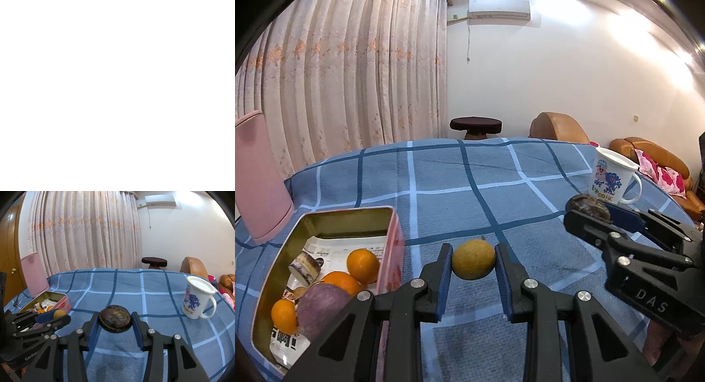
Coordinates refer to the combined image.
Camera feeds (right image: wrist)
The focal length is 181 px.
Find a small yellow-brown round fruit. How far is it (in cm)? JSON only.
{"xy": [474, 259], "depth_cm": 10.4}
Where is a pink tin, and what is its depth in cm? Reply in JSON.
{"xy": [392, 244], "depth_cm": 15.2}
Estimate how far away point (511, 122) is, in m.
2.30
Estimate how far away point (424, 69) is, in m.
1.56
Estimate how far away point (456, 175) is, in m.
0.33
